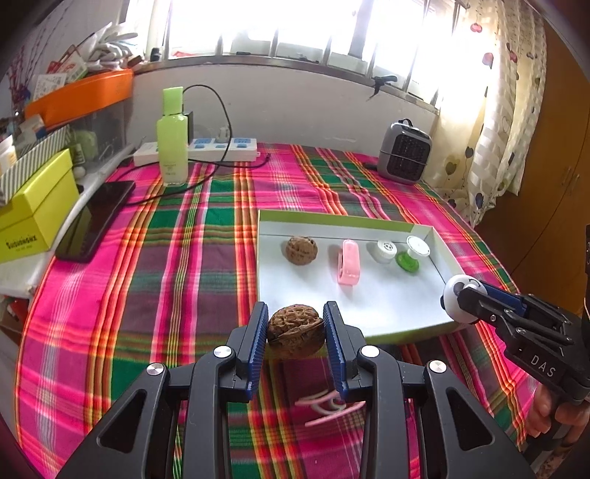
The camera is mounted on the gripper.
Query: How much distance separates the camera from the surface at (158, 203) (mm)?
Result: 273 mm
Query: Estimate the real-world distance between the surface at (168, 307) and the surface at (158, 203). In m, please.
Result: 0.172 m
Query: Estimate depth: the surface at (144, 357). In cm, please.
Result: 13.7 cm
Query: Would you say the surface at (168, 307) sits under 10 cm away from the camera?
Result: no
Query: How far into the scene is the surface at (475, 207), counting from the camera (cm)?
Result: 51.6 cm
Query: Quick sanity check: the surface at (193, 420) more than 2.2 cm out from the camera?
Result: yes
